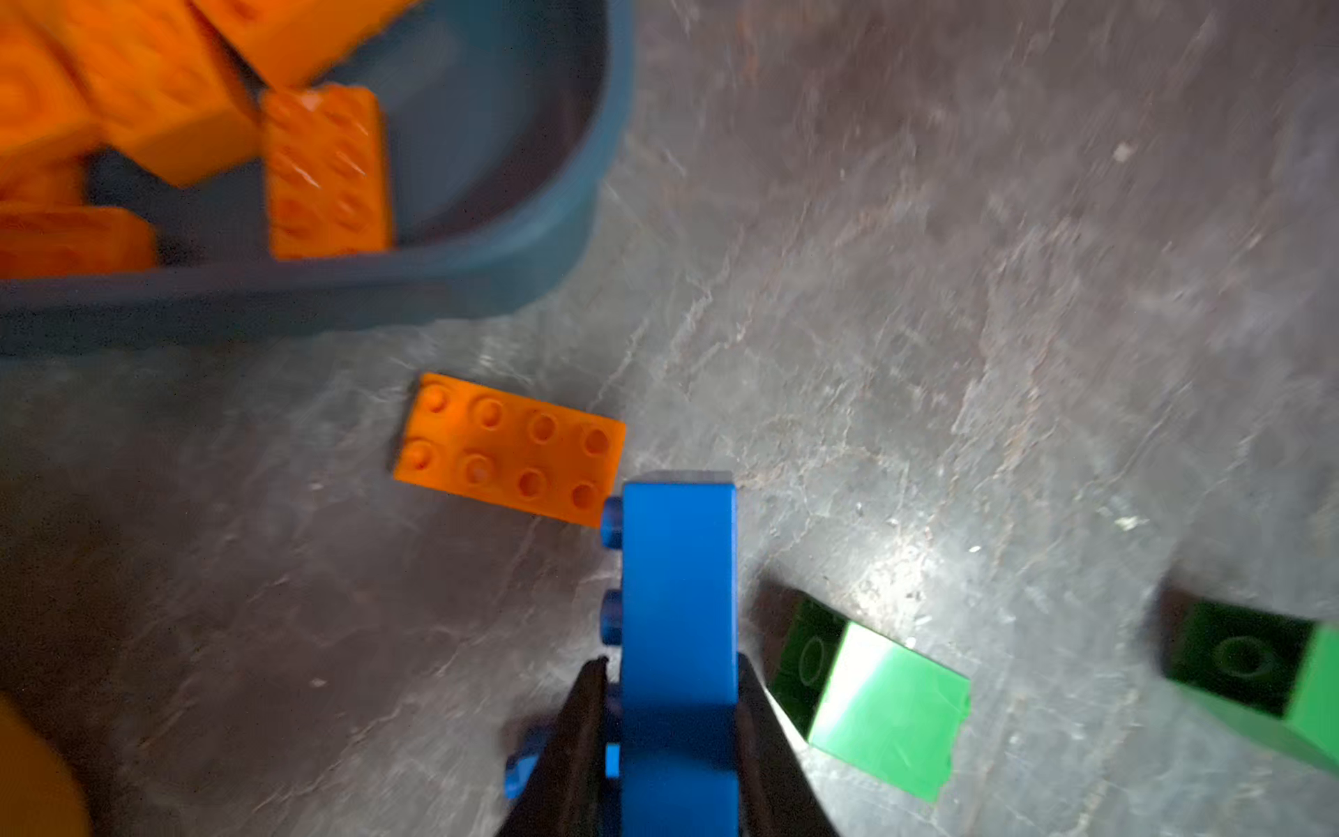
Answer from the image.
the flat orange brick at pixel (511,448) or the long blue brick at pixel (677,572) in front - the long blue brick
length of the flat orange brick at pixel (511,448) - 2.5 inches
